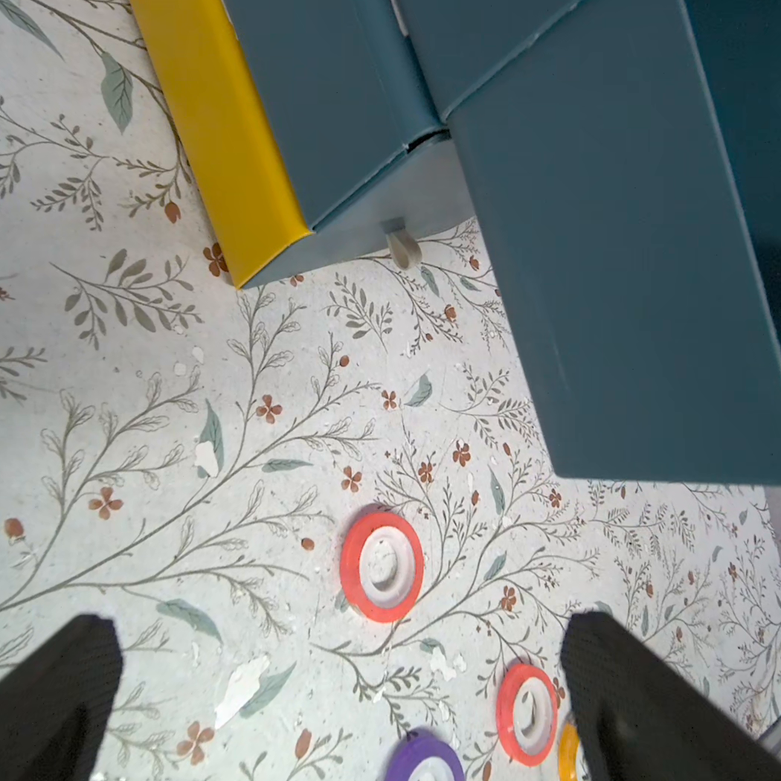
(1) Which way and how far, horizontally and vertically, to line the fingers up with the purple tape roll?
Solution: 1.5 in right, 8.4 in down
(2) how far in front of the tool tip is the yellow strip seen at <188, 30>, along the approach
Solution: 7.8 in
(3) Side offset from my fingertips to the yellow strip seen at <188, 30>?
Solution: 2.9 in left
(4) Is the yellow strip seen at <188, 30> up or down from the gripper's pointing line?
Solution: up
